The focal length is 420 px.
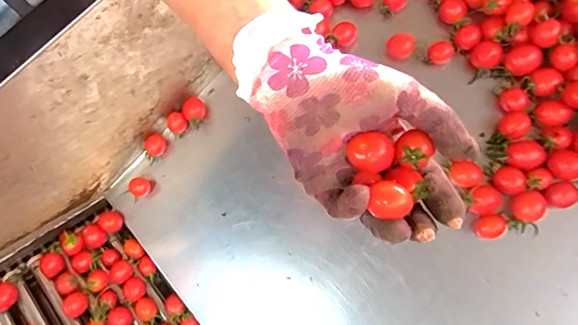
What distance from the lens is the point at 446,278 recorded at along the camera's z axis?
18.02 inches

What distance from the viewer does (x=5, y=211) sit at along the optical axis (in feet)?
1.40

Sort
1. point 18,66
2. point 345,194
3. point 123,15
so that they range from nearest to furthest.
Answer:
point 345,194 → point 18,66 → point 123,15

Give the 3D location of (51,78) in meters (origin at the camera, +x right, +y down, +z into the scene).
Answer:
(-0.212, -0.075, 0.349)

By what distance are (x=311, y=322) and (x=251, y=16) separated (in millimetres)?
340

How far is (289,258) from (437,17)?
0.33m

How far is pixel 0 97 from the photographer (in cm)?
32.6

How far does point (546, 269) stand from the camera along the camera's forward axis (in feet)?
1.45

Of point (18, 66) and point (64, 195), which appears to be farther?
point (64, 195)

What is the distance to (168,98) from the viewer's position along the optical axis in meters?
0.50

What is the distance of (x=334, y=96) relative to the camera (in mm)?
258

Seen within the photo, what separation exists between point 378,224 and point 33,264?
0.47 metres

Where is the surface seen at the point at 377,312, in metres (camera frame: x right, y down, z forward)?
(0.091, 0.159, 0.462)

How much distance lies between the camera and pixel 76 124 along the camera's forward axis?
1.355 feet

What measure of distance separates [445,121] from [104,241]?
0.46 m

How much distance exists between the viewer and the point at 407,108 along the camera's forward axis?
0.27 meters

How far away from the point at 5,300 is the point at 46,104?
27.0 cm

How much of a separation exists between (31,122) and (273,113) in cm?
25.3

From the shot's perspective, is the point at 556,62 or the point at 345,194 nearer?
the point at 345,194

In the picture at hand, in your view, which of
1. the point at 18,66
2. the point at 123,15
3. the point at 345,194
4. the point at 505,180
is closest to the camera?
the point at 345,194

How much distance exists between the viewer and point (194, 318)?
0.49 metres

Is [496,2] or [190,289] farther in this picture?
[190,289]

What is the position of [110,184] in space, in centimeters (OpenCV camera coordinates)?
(-24.3, 3.0, 54.0)
